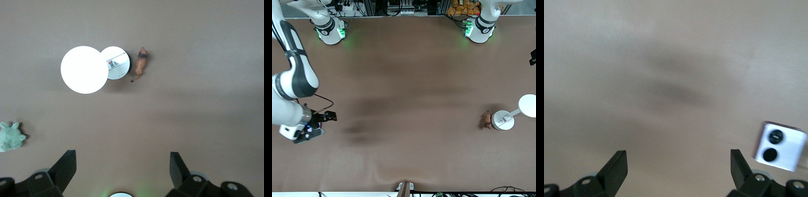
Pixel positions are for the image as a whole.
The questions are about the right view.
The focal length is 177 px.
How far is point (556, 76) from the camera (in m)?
0.41
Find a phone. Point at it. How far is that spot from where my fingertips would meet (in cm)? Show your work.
Where the fingertips would meet: pixel (679, 153), depth ≈ 16.4 cm
Phone: pixel (780, 153), depth ≈ 35.2 cm
Ahead = object depth - fingertip depth = 35.2 - 16.4 = 18.8 cm
Right of the fingertips ≈ 19.1 cm
Down from the fingertips ≈ 6.9 cm
Distance = sqrt(ahead^2 + right^2 + down^2) = sqrt(18.8^2 + 19.1^2 + 6.9^2) = 27.7 cm
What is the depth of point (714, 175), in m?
0.39
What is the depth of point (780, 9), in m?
0.32
